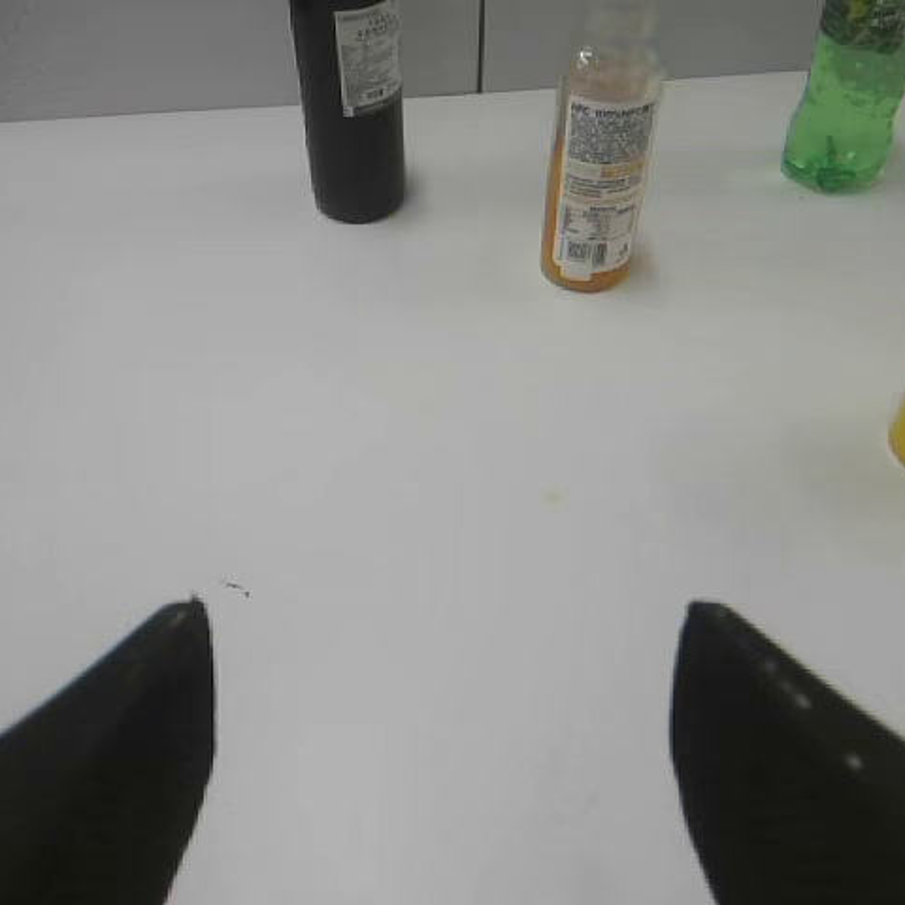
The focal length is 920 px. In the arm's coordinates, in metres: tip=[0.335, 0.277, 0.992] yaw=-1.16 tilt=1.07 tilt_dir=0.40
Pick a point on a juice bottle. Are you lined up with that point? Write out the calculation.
Juice bottle: at (609, 93)
Spot straight below the gripper: below the picture
Gap right in the picture: about 0.084 m
Gap up in the picture: about 0.346 m
Picture right, in the arm's axes = (cos(yaw), sin(yaw)) = (cos(-1.16), sin(-1.16)) = (0.399, -0.917)
Picture up, in the arm's axes = (-sin(yaw), cos(yaw)) = (0.917, 0.399)
Move = gap right * picture right + gap up * picture up = 0.084 * (0.399, -0.917) + 0.346 * (0.917, 0.399) = (0.351, 0.061) m
Target = tip + move = (0.335, 0.277) + (0.351, 0.061) = (0.686, 0.338) m
Distance to move = sqrt(0.351^2 + 0.061^2) = 0.356 m
Lined up (within 0.02 m)? 0.356 >= 0.02, so no
